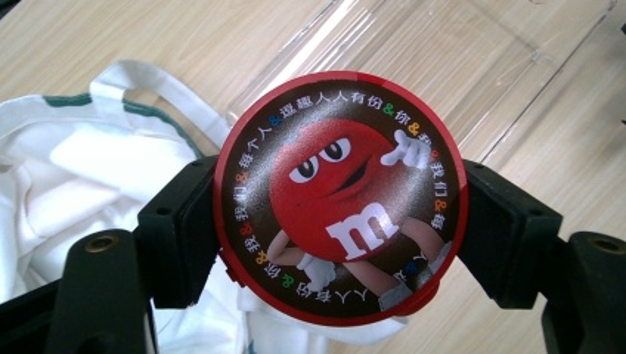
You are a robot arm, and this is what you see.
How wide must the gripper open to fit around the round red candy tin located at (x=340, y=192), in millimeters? 67
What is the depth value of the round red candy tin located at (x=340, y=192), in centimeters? 8.4
